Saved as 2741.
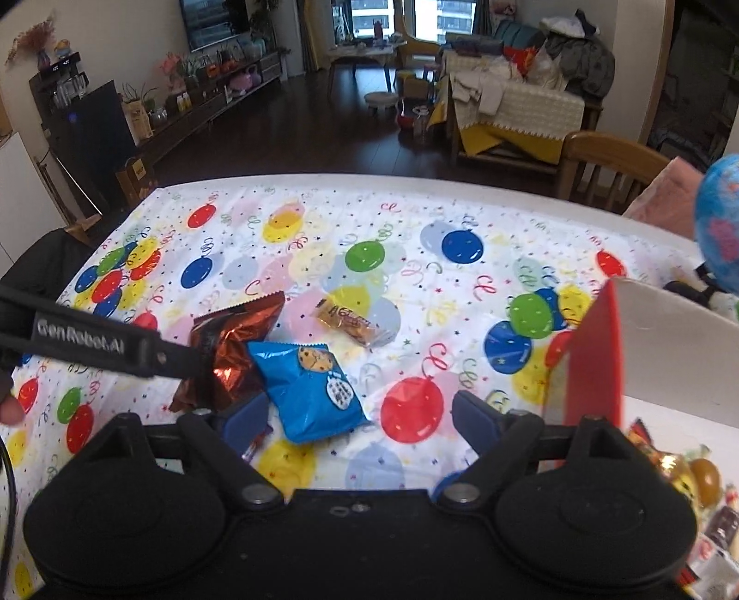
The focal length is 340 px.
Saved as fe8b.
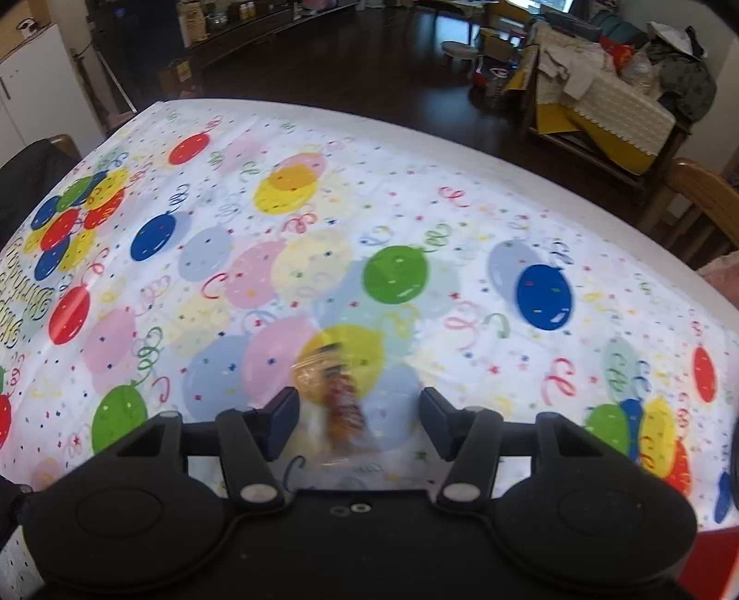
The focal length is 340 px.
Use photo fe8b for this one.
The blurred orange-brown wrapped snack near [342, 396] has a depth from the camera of 16.0 centimeters.
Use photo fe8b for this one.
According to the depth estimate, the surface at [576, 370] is 17.1 centimeters from the camera.
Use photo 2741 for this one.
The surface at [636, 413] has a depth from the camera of 20.1 centimeters.
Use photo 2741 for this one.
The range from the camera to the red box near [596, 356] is 14.8 centimeters.
